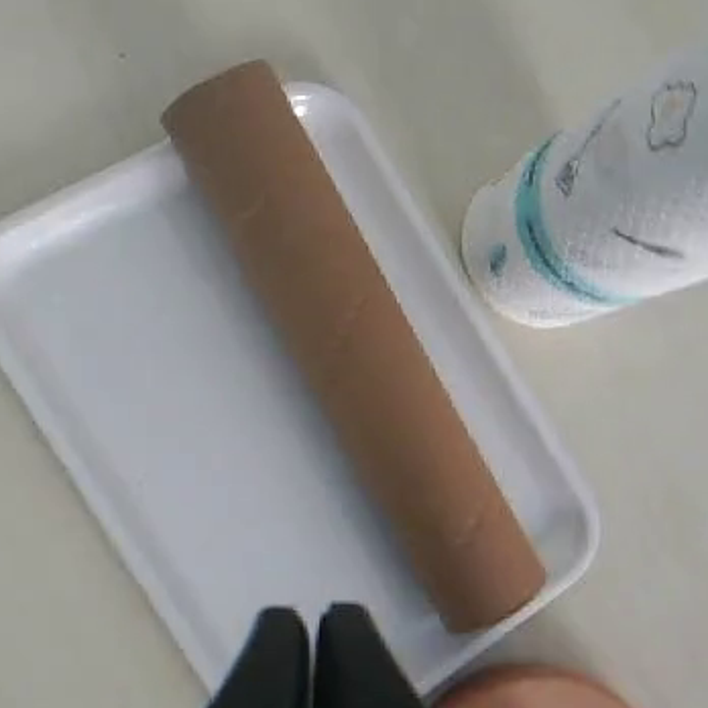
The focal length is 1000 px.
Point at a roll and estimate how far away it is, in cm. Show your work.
Pixel: (259, 173)
Edges: (208, 82), (503, 619)
Size in pixels = √((503 − 208)² + (619 − 82)²) = 613 px
Physical size ≈ 24.0 cm
Distance = focal length × physical size ÷ size in pixels = 1000 × 24.0 ÷ 613 = 39.2 cm
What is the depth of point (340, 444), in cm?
43.6
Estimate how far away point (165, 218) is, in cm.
43.1
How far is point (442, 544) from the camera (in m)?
0.398
